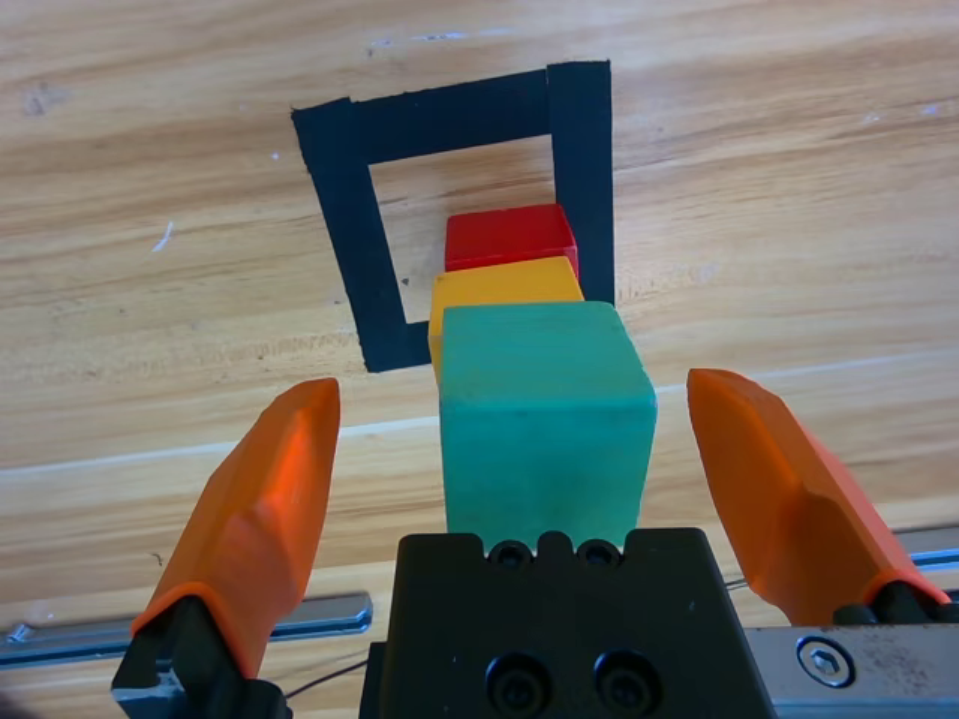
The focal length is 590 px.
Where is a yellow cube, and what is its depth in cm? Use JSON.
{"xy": [534, 280], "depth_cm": 16.3}
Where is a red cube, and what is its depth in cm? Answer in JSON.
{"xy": [520, 232], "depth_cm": 18.8}
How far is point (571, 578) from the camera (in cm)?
7.1
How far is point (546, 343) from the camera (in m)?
0.120
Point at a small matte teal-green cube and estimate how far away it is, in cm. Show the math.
Location: (547, 397)
Opposite edges: (440, 428), (655, 421)
Span in pixels = √((655 - 440)² + (428 - 421)²) = 215 px
True span ≈ 3.9 cm
Depth = focal length × true span / span in pixels = 590 × 3.9 / 215 = 10.7 cm
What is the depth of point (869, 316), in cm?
23.6
